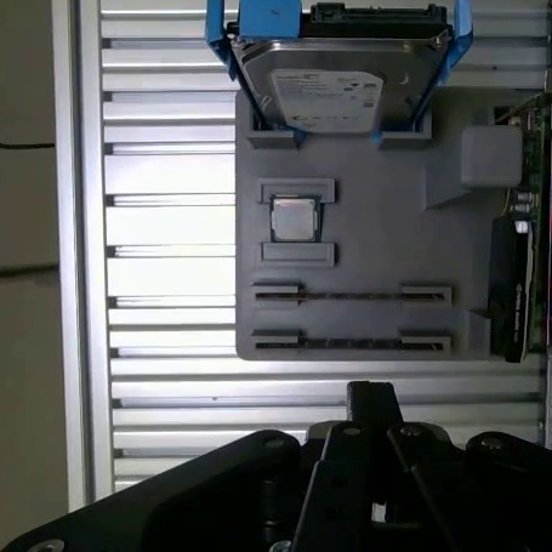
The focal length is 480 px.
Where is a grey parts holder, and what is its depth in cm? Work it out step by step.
Position in the image: (388, 282)
Opposite edges: (370, 138), (370, 359)
Size in pixels = 359 - 138 = 221 px
Physical size ≈ 16.7 cm
Distance from the camera = focal length × physical size / size in pixels = 480 × 16.7 / 221 = 36.3 cm
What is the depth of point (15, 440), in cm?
117.0
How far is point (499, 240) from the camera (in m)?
0.320
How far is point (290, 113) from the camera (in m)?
0.305
